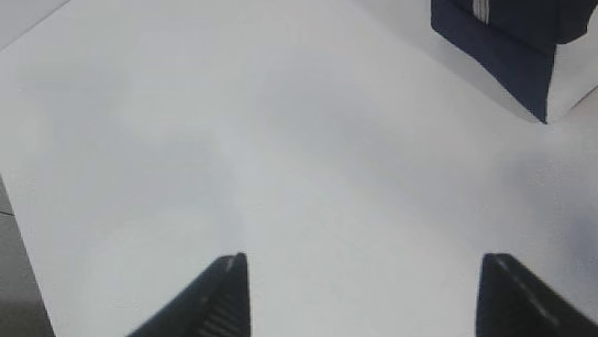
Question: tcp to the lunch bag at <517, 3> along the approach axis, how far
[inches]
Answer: 9.9 in ahead.

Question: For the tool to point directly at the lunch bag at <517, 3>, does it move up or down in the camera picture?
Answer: Up from the camera's view.

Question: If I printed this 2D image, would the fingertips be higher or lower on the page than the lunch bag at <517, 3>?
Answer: In the 2D image, the fingertips appear lower than the lunch bag at <517, 3>.

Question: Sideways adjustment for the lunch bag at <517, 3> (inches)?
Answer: Roughly 3.9 in to the right.

